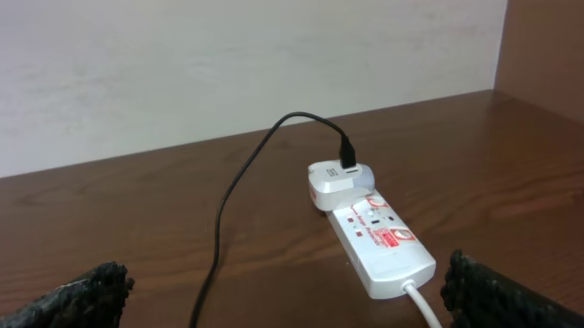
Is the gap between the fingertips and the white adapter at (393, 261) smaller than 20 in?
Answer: yes
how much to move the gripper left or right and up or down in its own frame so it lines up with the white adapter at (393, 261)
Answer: 4.0 in right, then 4.6 in down
